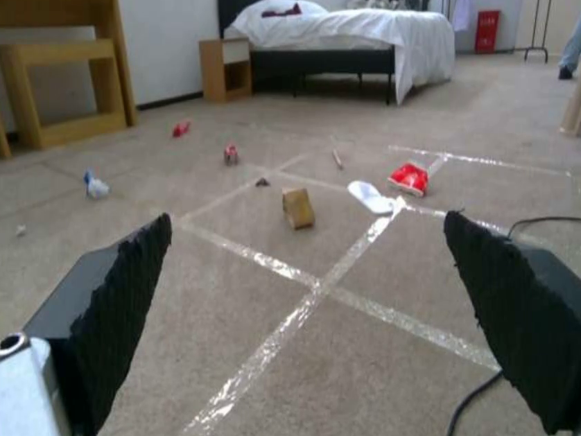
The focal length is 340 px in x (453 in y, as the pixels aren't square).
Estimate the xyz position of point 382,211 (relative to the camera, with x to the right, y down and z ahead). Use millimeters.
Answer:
(327, -17, 1206)

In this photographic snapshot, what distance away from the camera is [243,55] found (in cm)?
339.2

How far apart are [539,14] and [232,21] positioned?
4.752 m

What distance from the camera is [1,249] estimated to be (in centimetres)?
112.1

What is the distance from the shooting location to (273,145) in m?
2.003

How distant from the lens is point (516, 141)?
1.852 metres

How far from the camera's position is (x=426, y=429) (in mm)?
555

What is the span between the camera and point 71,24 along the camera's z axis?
2494mm

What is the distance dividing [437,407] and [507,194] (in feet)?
3.165

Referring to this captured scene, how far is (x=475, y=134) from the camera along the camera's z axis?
1.992 meters

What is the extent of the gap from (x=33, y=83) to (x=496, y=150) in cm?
304.2

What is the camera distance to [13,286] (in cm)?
93.9

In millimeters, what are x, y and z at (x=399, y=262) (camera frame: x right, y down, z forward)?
(307, 94, 956)

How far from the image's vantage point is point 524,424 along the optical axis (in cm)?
55.6

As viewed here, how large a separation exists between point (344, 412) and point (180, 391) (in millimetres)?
308

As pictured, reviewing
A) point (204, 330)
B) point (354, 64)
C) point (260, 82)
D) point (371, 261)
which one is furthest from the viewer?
point (260, 82)

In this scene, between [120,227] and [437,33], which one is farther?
[437,33]

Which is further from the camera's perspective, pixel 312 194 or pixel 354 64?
pixel 354 64

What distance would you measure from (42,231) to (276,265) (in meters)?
0.908

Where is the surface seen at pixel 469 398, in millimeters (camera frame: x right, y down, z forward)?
(318, 241, 597)

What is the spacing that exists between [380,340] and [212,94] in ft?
9.861

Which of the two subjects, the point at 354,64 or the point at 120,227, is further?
the point at 354,64

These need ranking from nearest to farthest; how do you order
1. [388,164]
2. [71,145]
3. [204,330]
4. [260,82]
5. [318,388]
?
[318,388] → [204,330] → [388,164] → [71,145] → [260,82]
